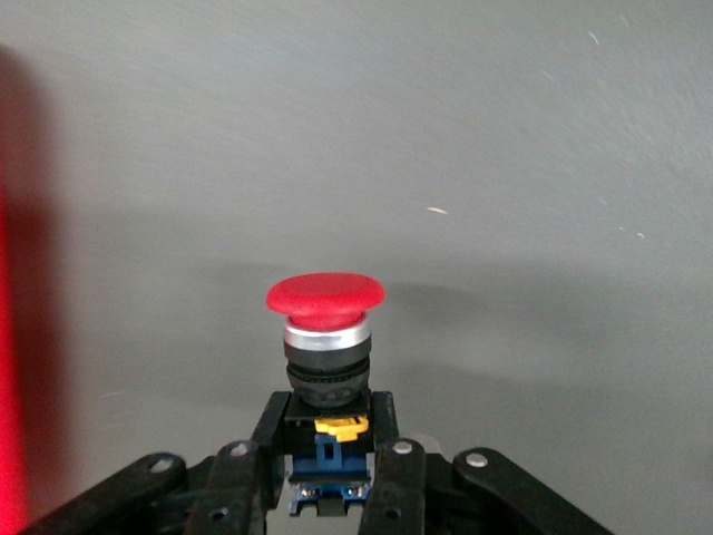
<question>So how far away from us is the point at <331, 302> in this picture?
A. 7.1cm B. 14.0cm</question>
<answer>B. 14.0cm</answer>
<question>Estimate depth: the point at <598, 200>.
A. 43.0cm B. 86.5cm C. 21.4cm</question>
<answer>C. 21.4cm</answer>
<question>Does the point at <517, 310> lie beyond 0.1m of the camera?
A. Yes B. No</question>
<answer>A. Yes</answer>
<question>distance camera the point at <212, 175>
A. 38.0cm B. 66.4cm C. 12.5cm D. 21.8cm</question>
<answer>D. 21.8cm</answer>
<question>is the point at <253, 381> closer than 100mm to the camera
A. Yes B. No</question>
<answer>B. No</answer>
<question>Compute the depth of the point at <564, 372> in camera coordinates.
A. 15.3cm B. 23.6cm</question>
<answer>B. 23.6cm</answer>
